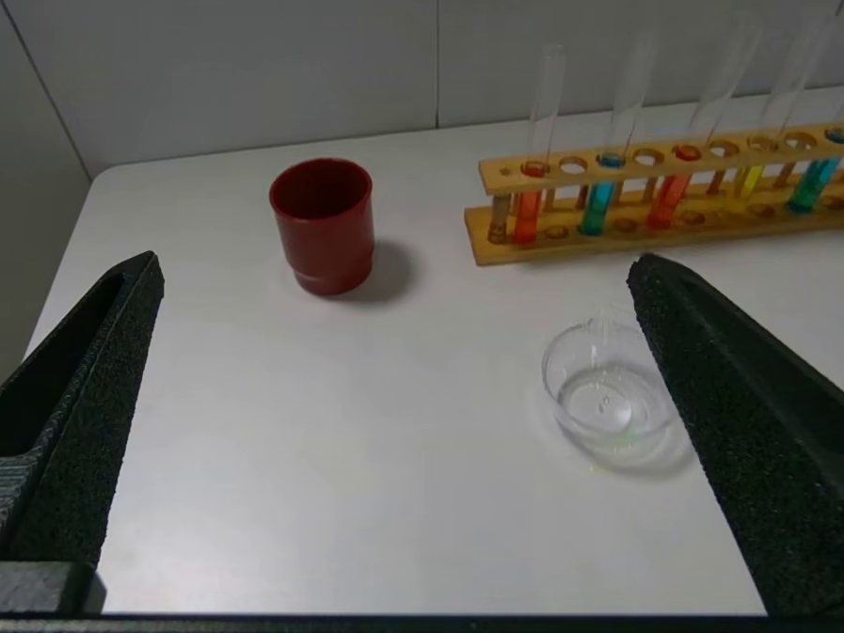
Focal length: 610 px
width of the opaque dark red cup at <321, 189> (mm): 72
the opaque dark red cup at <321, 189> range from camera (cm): 51.8
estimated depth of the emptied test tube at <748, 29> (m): 0.608
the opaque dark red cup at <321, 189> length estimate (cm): 11.1
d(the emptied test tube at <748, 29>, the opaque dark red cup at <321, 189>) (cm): 47.3
